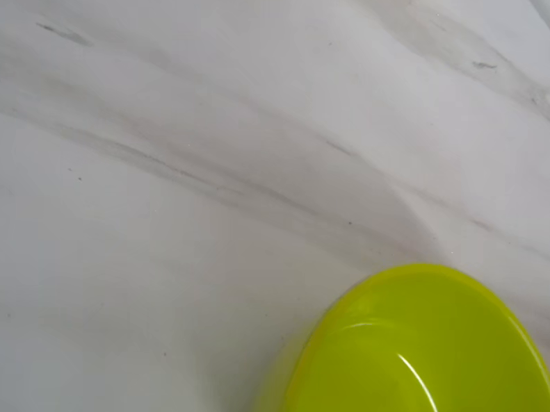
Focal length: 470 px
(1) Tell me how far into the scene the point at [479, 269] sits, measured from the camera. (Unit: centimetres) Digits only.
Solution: 23.5
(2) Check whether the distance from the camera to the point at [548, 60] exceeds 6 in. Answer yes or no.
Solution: Yes
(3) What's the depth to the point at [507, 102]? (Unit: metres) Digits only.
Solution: 0.282
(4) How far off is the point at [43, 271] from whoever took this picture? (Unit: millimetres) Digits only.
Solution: 139
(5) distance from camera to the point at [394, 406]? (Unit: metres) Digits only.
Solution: 0.182
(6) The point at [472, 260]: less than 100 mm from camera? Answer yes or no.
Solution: No
